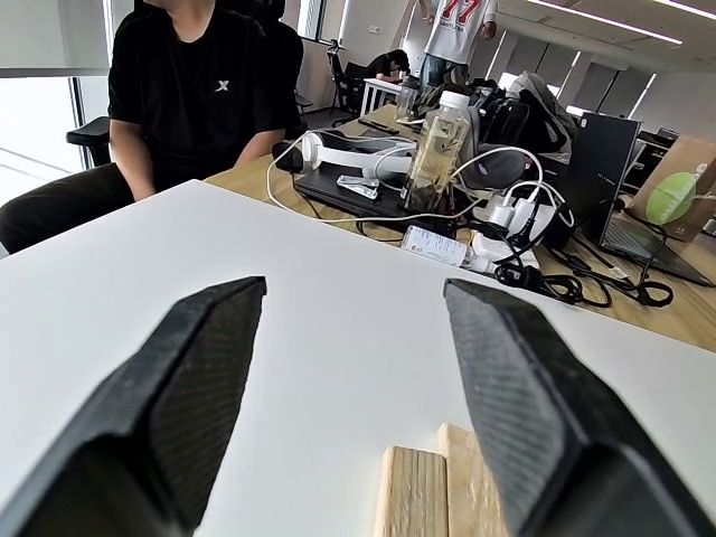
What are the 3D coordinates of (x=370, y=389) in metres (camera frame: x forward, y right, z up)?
(0.275, 0.012, -0.091)

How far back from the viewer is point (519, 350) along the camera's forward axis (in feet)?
0.198

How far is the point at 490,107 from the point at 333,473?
1.161 m

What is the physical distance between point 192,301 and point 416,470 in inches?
7.34

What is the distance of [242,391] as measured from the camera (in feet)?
0.275

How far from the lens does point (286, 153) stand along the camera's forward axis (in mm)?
683

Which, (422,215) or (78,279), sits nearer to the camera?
(78,279)

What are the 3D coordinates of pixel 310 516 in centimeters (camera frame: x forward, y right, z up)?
(19.1, -2.6, -13.5)

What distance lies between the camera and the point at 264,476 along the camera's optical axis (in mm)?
204

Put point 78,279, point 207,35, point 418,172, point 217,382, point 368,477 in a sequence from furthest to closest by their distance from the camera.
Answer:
point 207,35 > point 418,172 > point 78,279 > point 368,477 > point 217,382

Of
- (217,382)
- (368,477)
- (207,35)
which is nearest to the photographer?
(217,382)

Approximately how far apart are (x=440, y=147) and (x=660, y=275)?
1.829 ft

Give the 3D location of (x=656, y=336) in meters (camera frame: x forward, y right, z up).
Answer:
(0.460, 0.407, -0.080)

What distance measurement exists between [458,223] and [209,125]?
0.723 m

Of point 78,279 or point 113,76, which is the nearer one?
point 78,279

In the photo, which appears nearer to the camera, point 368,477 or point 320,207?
point 368,477

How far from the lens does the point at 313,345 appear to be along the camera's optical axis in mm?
301

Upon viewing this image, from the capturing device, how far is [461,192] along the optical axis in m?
0.641

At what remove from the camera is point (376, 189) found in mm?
598

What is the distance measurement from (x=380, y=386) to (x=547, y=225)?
1.410 feet

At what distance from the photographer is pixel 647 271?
0.696 m

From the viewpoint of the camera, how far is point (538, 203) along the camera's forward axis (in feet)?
1.788

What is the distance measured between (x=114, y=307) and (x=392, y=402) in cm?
24.4
